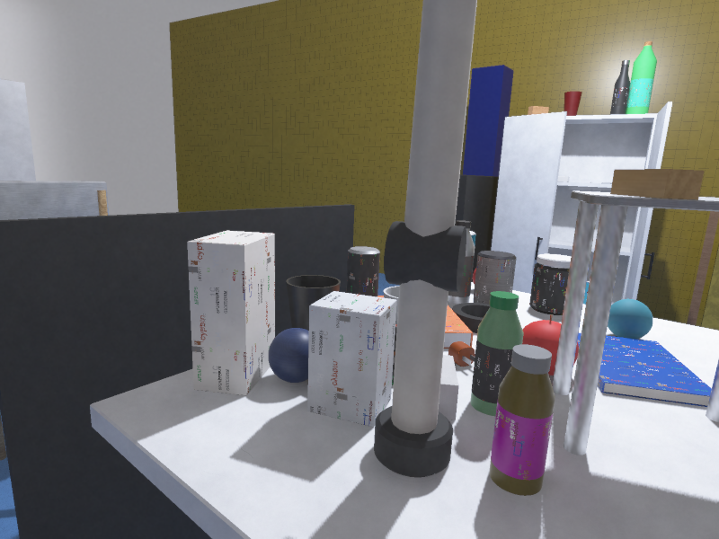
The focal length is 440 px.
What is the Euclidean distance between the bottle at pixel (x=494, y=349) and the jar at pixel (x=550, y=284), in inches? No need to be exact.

about 17 inches

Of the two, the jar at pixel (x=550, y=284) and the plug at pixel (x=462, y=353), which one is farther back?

the jar

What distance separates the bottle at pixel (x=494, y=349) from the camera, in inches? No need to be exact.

about 19 inches

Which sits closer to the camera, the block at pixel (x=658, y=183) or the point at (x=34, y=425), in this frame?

the block at pixel (x=658, y=183)

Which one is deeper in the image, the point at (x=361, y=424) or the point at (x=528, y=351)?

the point at (x=361, y=424)

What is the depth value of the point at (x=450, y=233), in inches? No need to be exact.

about 14 inches

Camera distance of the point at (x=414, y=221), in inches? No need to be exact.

about 14 inches

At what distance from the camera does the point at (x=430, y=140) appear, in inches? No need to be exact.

about 13 inches

